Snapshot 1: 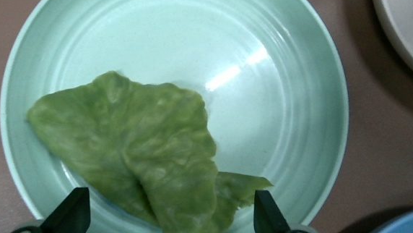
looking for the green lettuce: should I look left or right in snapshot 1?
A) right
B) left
B
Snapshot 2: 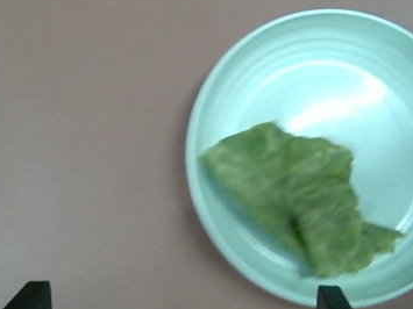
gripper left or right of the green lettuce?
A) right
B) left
B
